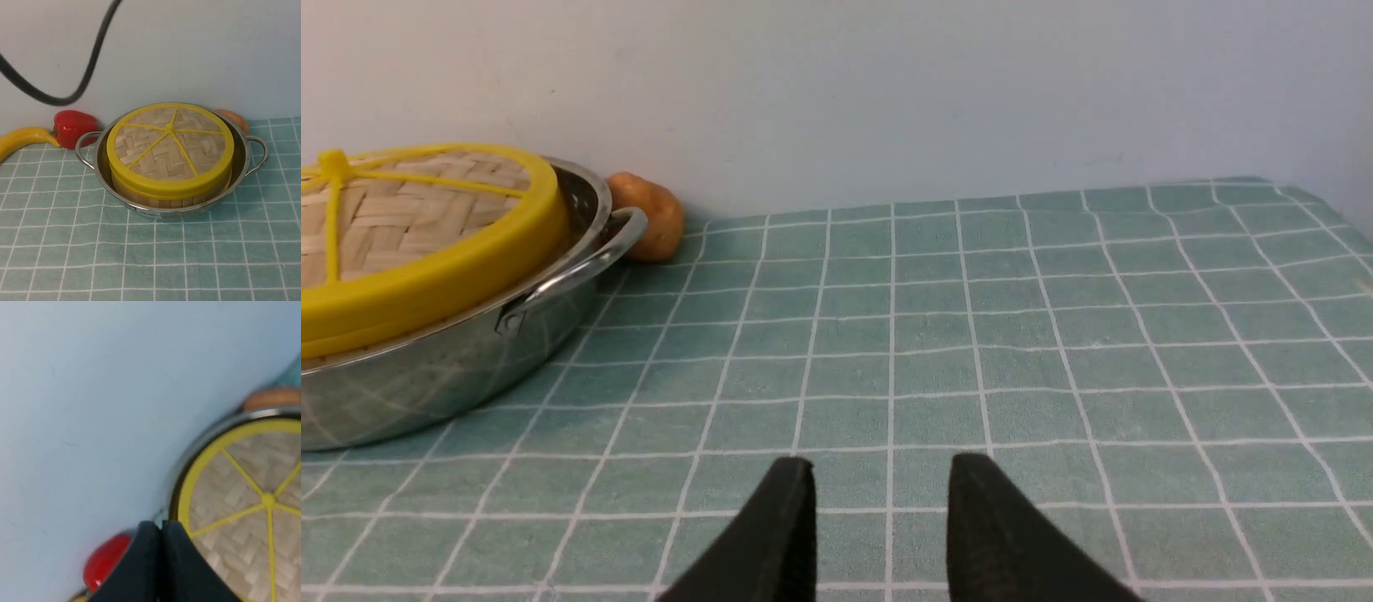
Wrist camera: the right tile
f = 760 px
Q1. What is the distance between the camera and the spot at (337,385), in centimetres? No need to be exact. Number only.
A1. 32

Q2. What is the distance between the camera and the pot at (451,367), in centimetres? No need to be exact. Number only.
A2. 35

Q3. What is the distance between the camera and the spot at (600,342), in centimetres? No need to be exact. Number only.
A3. 43

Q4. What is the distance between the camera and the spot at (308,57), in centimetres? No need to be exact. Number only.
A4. 49

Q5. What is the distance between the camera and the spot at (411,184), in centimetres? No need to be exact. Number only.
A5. 42

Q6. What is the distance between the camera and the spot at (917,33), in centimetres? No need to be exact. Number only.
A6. 46

